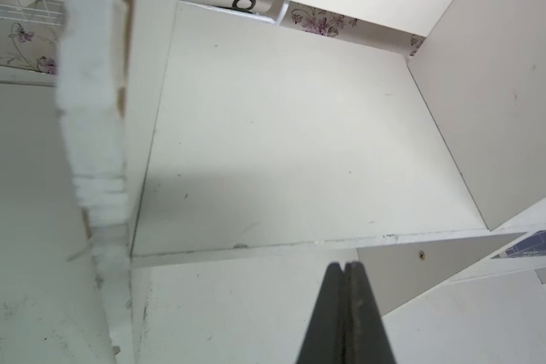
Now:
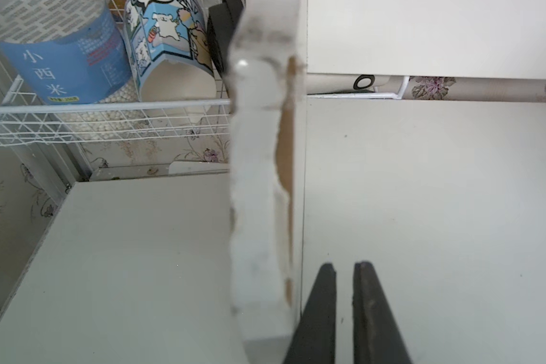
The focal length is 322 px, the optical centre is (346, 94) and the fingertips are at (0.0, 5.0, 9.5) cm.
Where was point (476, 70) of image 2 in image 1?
[344, 8]
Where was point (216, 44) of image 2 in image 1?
out of view
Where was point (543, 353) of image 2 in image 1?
[353, 222]
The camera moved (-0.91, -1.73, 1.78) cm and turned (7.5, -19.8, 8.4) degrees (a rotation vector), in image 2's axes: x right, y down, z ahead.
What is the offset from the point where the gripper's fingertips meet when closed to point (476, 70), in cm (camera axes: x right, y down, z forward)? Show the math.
Same point in image 1: (344, 8)
Lens distortion: small, but non-square pixels can throw off triangulation
Estimated depth ≈ 18.0 cm
Right of the camera = (x − centre x) × depth ÷ focal length = (476 − 346) × 18.0 ÷ 322 = 7.3 cm
Down from the camera = (y − centre y) × depth ÷ focal length = (70 − 94) × 18.0 ÷ 322 = -1.3 cm
From the fingertips = (right, down, depth) − fingertips = (7.3, -1.3, 18.0) − (0.0, 5.0, 9.5) = (7.3, -6.3, 8.5) cm
Between the fingers? no
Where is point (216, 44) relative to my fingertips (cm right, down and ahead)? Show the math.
Same point in image 1: out of view, so can't triangulate
Estimated depth ≈ 22.1 cm
Right of the camera ≈ -8.9 cm
Down from the camera ≈ -3.2 cm
From the fingertips = (right, down, depth) − fingertips = (-8.9, -3.2, 22.1) − (0.0, 5.0, 9.5) = (-8.9, -8.2, 12.6) cm
Between the fingers? no
